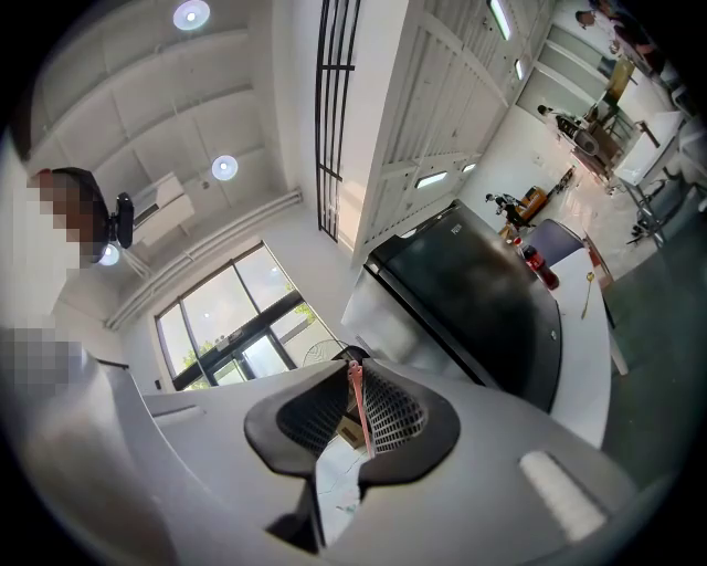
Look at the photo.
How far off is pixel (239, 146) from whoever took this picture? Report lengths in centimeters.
Looks like 267.1 cm.
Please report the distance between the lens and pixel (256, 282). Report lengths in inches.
About 132.0 in from the camera.
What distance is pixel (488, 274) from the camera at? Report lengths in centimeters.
Roughly 27.2 cm from the viewpoint.
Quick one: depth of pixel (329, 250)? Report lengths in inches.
Roughly 141.7 in.
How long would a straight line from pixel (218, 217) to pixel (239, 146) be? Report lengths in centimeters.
The distance is about 177.8 cm.
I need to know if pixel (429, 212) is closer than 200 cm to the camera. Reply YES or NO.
NO
